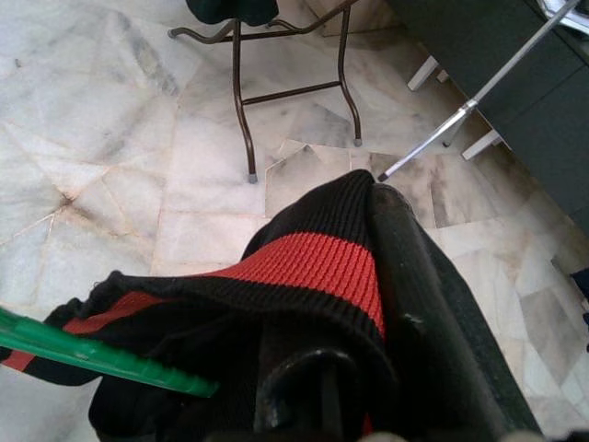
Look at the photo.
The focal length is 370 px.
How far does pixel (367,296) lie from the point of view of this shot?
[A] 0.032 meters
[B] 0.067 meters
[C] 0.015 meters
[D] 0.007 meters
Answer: [B]
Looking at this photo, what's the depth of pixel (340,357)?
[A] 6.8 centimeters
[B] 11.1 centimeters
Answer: [A]
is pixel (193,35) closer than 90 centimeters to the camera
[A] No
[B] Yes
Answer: [A]
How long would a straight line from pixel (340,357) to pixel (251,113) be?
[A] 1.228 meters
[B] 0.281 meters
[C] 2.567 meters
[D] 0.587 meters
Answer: [A]
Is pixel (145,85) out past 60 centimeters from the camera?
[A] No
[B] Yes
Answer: [B]
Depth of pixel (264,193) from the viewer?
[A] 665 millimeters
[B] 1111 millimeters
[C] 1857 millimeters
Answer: [B]
